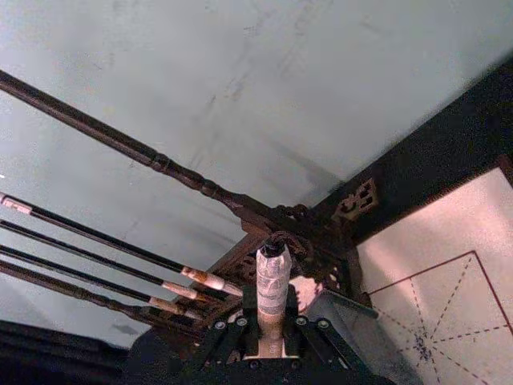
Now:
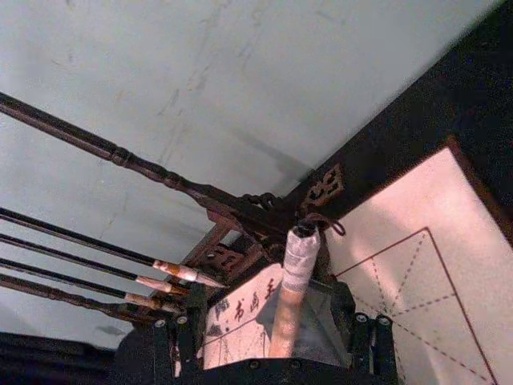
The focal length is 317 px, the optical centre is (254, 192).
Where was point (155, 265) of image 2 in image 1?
[184, 272]
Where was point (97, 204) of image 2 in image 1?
[124, 206]
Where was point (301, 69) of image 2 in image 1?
[342, 80]
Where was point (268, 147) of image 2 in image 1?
[300, 157]
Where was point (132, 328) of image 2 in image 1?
[148, 329]
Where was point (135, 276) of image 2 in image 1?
[162, 281]
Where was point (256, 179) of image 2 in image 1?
[284, 188]
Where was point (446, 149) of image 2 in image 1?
[497, 169]
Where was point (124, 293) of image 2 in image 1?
[149, 297]
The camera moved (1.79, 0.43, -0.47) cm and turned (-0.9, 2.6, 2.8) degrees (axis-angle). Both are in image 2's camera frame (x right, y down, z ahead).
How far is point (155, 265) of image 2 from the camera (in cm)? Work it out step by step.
Same point in image 1: (184, 272)
Lens distortion: small
With the camera's turn undone = (184, 272) rotated by (0.9, -2.6, -2.8) degrees = (173, 271)
Disparity in x = 173 − 155 = 18 px
Pixels from centre = 173 − 254 = -81 px
Depth = (focal length × move right − pixels from centre × move ahead) / disparity = (317 × 1.79 − (-81) × (-0.47)) / 18 = (567.43 − 38.07) / 18 = 529.36 / 18 = 29.4 cm
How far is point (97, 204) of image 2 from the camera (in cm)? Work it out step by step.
Same point in image 1: (124, 206)
Lens distortion: small
With the camera's turn undone = (124, 206) rotated by (0.9, -2.6, -2.8) degrees = (108, 208)
Disparity in x = 108 − 97 = 11 px
Pixels from centre = 108 − 254 = -146 px
Depth = (focal length × move right − pixels from centre × move ahead) / disparity = (317 × 1.79 − (-146) × (-0.47)) / 11 = (567.43 − 68.62) / 11 = 498.81 / 11 = 45.3 cm
